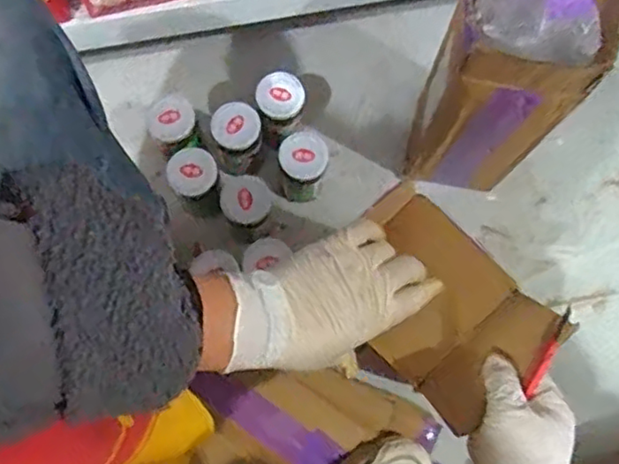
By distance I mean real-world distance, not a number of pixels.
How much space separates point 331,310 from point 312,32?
1.844 feet

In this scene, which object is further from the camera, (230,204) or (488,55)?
(230,204)

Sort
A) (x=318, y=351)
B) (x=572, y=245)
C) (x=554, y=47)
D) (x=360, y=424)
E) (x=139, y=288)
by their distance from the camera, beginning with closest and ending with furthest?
(x=139, y=288)
(x=318, y=351)
(x=554, y=47)
(x=360, y=424)
(x=572, y=245)

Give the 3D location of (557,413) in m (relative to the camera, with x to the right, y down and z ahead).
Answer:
(0.166, 0.121, 0.430)

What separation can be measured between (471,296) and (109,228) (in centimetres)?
31.1

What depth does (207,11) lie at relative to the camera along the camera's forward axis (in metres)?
0.720

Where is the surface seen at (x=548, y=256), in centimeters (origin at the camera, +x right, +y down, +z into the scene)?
(31.7, 3.2, 85.3)

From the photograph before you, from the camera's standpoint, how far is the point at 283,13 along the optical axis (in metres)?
0.757

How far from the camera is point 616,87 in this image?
2.970 ft

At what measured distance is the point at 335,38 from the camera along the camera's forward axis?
2.937ft

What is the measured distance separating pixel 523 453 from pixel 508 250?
482 mm

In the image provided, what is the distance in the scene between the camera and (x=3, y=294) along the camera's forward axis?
29.6 cm

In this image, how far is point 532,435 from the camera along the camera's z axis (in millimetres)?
408

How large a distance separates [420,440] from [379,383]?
0.268ft

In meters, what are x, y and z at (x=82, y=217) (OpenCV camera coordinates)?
(-0.118, -0.008, 0.325)

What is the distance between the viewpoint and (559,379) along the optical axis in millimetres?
807

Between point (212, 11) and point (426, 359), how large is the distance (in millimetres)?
460

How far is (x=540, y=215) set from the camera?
2.844 ft

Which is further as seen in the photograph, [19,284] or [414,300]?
[414,300]

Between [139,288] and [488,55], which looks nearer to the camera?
[139,288]

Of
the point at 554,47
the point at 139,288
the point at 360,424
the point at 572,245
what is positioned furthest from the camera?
the point at 572,245

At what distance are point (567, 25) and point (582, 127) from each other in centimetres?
42.6

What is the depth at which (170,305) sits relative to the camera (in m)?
0.348
